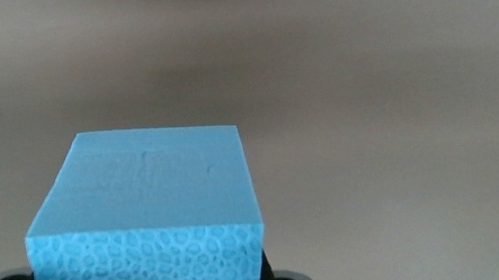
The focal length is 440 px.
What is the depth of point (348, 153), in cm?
34.1
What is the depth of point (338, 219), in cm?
36.9
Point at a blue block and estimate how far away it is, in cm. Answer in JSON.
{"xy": [143, 241], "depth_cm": 11.4}
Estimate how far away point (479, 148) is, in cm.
34.9
